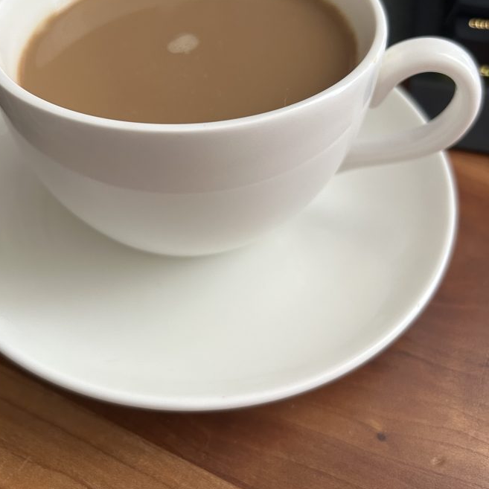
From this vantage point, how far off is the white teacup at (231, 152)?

Somewhere near 10.0 inches.

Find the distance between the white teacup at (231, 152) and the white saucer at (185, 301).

Approximately 2.1 inches.

